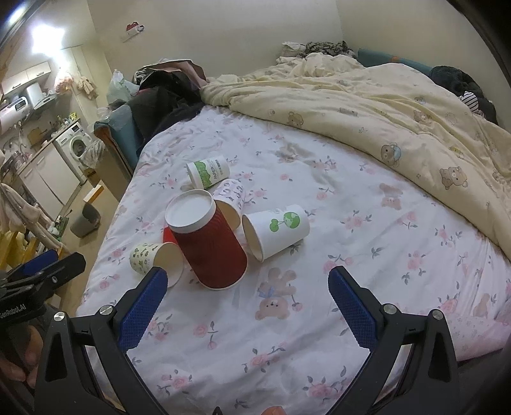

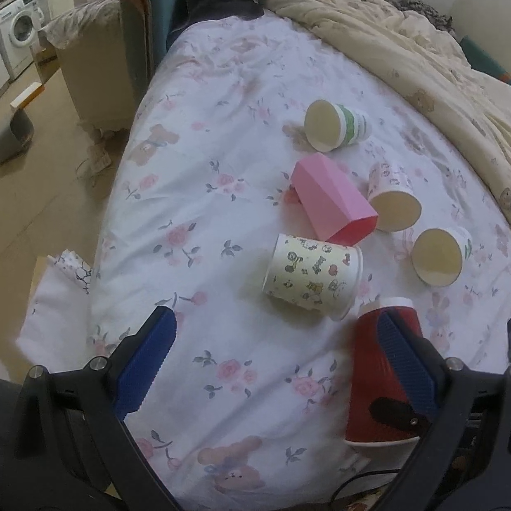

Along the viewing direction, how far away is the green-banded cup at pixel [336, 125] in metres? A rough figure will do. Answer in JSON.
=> {"answer_m": 0.29}
